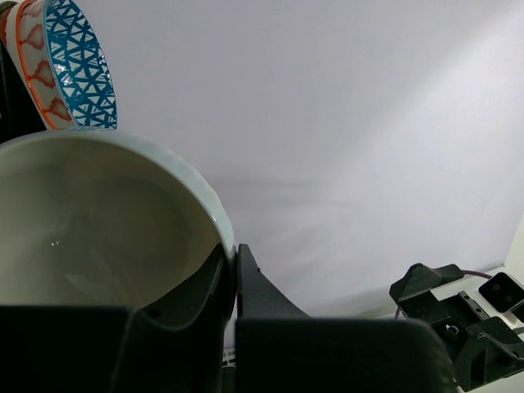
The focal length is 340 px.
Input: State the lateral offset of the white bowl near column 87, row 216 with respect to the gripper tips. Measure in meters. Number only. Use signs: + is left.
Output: +0.071
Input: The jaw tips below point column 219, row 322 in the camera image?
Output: no
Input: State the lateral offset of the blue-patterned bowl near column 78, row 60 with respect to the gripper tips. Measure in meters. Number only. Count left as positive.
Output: +0.152
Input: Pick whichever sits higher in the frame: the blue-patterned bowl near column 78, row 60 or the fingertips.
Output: the blue-patterned bowl near column 78, row 60
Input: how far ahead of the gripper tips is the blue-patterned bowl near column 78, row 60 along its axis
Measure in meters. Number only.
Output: 0.219
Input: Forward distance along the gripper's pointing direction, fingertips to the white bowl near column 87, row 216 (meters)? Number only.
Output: 0.019
